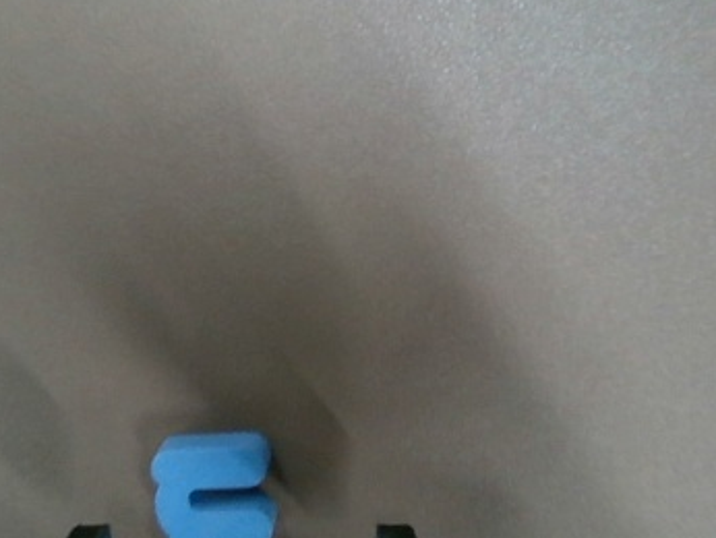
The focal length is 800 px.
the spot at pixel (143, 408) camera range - 163 millimetres
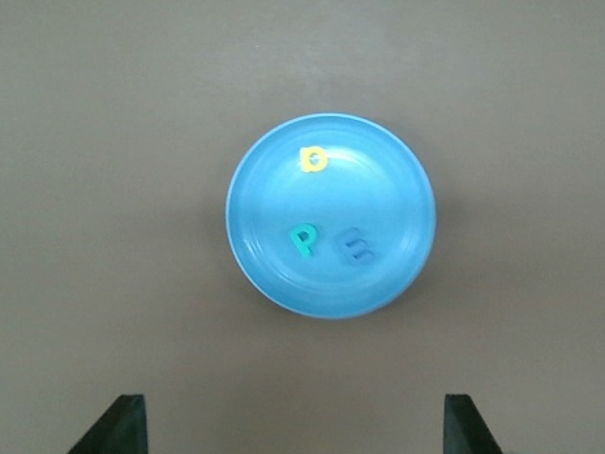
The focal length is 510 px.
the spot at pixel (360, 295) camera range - 499 millimetres
